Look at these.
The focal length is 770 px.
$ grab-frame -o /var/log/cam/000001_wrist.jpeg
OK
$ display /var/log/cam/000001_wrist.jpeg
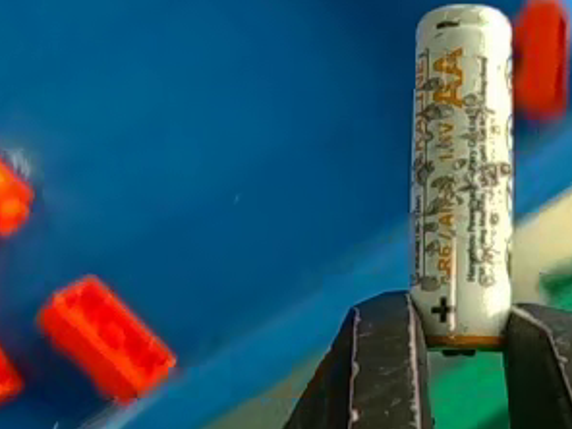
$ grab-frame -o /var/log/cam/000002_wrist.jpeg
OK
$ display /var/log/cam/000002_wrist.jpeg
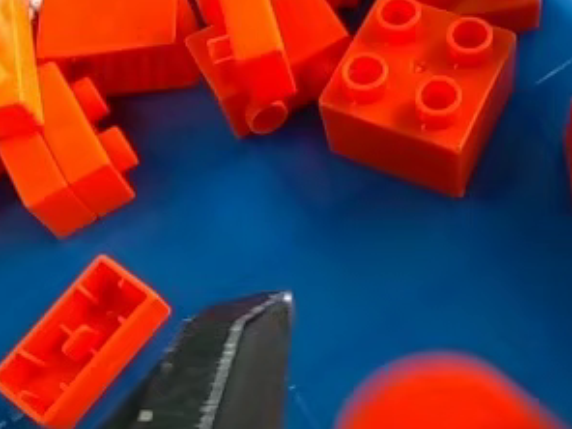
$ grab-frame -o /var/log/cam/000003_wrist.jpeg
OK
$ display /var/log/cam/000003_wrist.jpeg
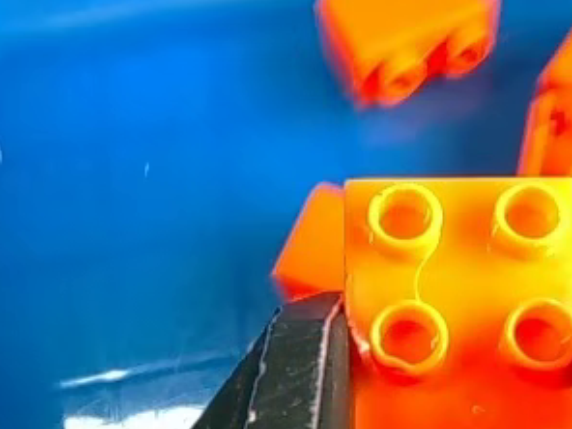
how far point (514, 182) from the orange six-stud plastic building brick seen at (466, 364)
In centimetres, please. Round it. about 3cm
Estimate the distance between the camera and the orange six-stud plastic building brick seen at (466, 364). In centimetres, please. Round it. about 9cm
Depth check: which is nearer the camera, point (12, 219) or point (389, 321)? point (389, 321)
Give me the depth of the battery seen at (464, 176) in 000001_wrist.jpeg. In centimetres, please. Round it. about 11cm
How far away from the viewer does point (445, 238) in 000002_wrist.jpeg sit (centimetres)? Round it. about 16cm
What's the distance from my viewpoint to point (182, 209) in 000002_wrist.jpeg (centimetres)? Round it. about 17cm
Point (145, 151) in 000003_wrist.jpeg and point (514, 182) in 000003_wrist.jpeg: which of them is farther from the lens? point (145, 151) in 000003_wrist.jpeg
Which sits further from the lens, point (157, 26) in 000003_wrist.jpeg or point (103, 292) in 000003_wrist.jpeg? point (157, 26) in 000003_wrist.jpeg
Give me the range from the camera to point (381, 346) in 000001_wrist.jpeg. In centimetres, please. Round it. about 9cm
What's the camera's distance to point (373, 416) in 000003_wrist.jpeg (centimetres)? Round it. about 9cm
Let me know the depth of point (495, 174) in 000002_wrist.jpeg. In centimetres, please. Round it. about 16cm
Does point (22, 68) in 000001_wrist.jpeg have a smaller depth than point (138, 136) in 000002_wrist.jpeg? no
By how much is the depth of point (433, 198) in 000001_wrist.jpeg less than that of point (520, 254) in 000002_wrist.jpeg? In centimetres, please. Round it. 4cm
